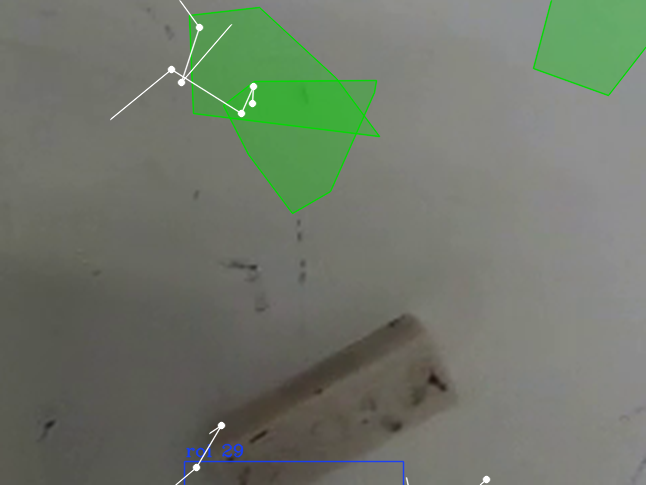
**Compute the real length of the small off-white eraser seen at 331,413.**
54 millimetres.

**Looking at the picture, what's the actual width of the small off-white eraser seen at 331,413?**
22 millimetres.

